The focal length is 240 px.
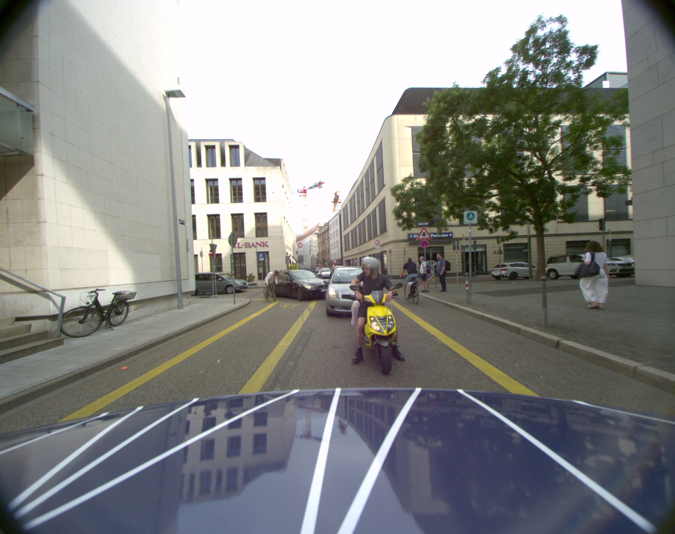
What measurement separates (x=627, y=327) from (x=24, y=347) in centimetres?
1202

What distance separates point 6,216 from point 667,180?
1826 cm

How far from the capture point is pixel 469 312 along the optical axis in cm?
743

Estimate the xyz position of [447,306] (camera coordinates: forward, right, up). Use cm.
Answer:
(861, 394, -134)

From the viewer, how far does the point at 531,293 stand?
944cm

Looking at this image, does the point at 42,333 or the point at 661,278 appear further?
the point at 661,278

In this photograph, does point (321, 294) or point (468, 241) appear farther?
point (468, 241)

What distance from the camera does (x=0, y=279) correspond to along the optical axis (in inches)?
194

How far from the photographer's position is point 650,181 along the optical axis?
8.30m

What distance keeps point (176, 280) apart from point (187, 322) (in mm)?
2537

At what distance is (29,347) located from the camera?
4657mm

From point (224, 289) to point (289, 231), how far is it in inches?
671

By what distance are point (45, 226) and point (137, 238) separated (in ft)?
8.59

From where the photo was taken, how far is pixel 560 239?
27.2m

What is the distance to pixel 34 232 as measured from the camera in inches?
199

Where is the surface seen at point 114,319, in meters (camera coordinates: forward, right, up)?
(6.57, -6.22, -1.38)

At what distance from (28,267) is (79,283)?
0.89 meters

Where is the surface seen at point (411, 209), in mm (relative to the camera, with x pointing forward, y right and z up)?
(15937, 4900, 4051)

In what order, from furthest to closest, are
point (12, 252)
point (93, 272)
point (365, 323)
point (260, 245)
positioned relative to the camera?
1. point (260, 245)
2. point (93, 272)
3. point (12, 252)
4. point (365, 323)

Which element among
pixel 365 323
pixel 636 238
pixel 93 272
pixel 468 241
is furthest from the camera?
pixel 468 241

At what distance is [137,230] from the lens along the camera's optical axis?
7773mm

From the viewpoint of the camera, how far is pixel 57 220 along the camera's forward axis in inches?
214

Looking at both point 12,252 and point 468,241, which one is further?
point 468,241
